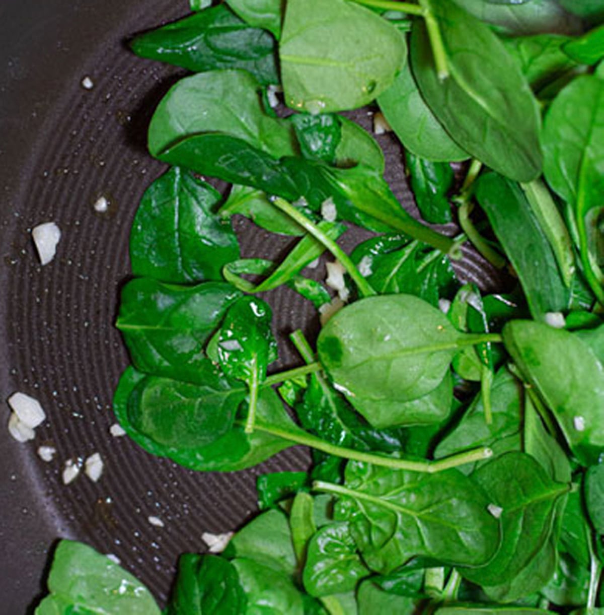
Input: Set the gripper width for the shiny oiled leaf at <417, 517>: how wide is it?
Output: 2.3 cm.
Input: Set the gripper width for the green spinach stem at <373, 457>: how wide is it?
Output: 0.3 cm.
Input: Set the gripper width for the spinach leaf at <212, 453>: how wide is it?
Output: 2.3 cm.
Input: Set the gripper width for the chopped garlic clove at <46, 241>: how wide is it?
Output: 0.6 cm.
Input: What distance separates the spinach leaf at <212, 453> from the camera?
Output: 37.0 cm.
